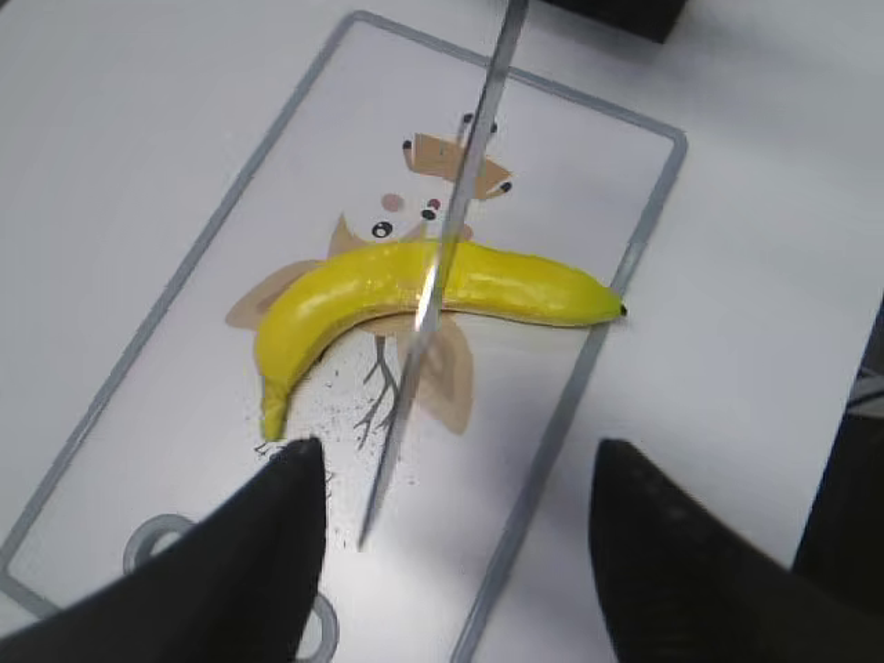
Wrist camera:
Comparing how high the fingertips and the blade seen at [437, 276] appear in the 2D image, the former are lower.
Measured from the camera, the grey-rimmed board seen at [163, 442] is 345 millimetres away.
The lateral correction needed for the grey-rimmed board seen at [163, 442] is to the left.
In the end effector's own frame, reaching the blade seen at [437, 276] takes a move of 8 millimetres to the left, 28 millimetres down and 214 millimetres forward.
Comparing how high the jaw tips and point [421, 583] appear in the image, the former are higher.
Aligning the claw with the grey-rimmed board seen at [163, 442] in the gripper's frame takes 146 millimetres to the left and 111 millimetres down.
